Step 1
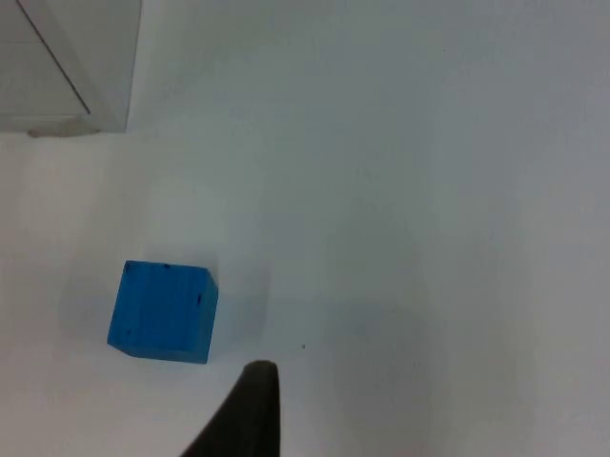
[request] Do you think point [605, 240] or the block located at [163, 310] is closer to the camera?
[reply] Pretty sure it's the block located at [163, 310].
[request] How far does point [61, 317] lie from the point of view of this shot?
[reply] 15.4 inches or so.
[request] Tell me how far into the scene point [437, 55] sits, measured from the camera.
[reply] Around 18.1 inches.
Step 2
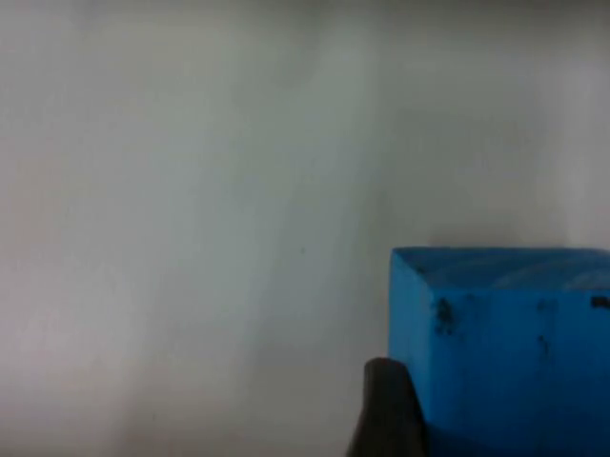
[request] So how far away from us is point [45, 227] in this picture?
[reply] The camera is 6.5 inches from point [45, 227].
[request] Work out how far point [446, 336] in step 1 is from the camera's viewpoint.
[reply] Its depth is about 14.9 inches.
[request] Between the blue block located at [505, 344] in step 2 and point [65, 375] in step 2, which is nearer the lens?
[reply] The blue block located at [505, 344] in step 2 is nearer.
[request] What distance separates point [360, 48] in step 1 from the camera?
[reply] Maybe 18.3 inches.
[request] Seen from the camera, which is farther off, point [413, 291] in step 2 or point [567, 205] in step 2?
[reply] I'd go with point [567, 205] in step 2.
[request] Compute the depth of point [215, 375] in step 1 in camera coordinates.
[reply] About 14.7 inches from the camera.
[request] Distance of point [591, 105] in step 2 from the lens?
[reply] Its depth is about 6.1 inches.
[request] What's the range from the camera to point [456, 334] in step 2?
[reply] 3.6 inches or so.
